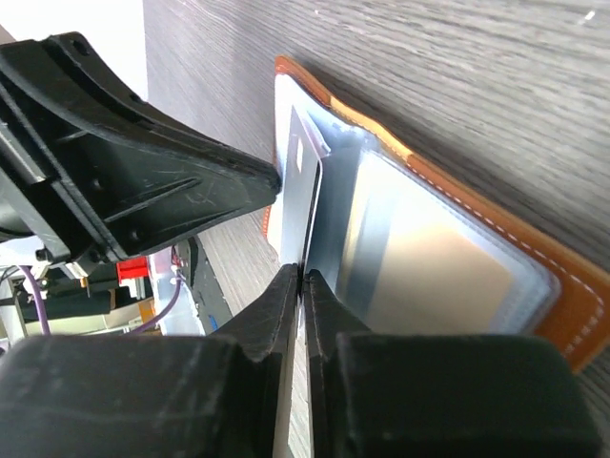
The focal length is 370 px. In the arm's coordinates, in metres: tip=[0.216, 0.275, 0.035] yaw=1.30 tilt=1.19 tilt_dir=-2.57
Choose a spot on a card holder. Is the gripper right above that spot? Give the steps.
Card holder: at (405, 239)
Going straight down, the gripper lands at: (342, 266)
Error right in the image ≈ 0.048 m
Error up in the image ≈ 0.024 m
Image right, in the arm's axes = (cos(yaw), sin(yaw)) = (cos(1.30), sin(1.30)) = (0.267, 0.964)
Image up, in the arm's axes = (-sin(yaw), cos(yaw)) = (-0.964, 0.267)
Move = error right * image right + error up * image up = 0.048 * (0.267, 0.964) + 0.024 * (-0.964, 0.267) = (-0.010, 0.053) m
New position = tip + move = (0.216, 0.275) + (-0.010, 0.053) = (0.206, 0.328) m
Distance to move = sqrt((-0.010)^2 + 0.053^2) = 0.054 m
Lined up (within 0.02 m)? 0.054 >= 0.02, so no
